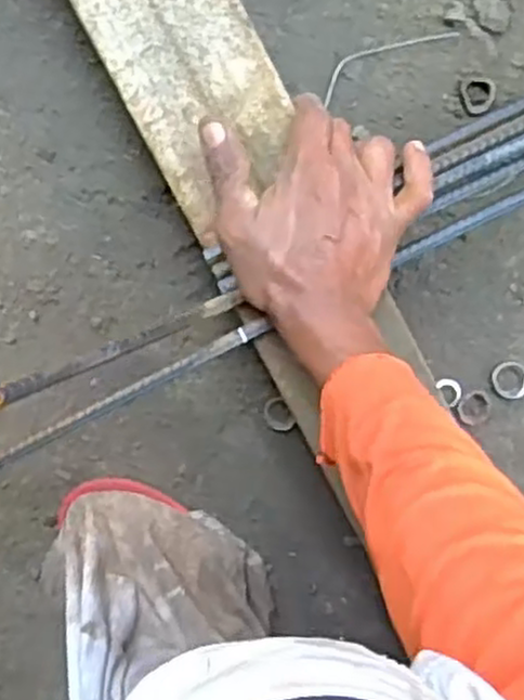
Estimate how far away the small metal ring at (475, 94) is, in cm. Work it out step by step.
Opposite edges: (477, 76), (477, 116)
Actual size ≈ 2.8 cm
Size in pixels = 116 - 76 = 40 px
Focal length ≈ 800 px
Distance from the camera = focal length × actual size / size in pixels = 800 × 2.8 / 40 = 56.0 cm
